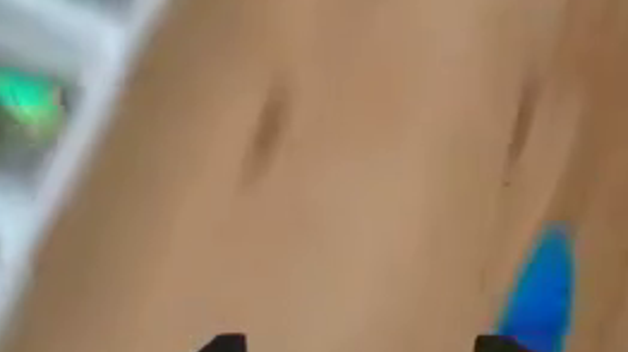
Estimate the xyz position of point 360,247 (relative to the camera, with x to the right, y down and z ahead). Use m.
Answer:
(0.013, 0.021, 0.222)

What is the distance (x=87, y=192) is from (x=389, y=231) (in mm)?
88

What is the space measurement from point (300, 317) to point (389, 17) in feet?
0.313

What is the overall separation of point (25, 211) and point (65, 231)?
22 mm

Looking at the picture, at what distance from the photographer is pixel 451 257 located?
0.730 feet

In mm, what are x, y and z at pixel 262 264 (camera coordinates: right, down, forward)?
(-15, 25, 219)

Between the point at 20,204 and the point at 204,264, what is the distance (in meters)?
0.052

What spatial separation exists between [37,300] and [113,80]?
6.5cm

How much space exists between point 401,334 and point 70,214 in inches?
3.94

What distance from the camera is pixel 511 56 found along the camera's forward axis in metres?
0.241

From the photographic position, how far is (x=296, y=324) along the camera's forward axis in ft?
0.706

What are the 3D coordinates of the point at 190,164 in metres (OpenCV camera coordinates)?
(-0.036, -0.003, 0.227)

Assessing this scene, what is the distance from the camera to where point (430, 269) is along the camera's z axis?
0.221 metres

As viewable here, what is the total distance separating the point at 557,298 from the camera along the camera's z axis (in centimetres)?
22.1

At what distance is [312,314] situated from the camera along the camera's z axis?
21.6cm

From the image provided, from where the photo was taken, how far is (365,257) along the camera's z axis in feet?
0.726

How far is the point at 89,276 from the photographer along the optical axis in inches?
8.52

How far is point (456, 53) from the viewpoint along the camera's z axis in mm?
240
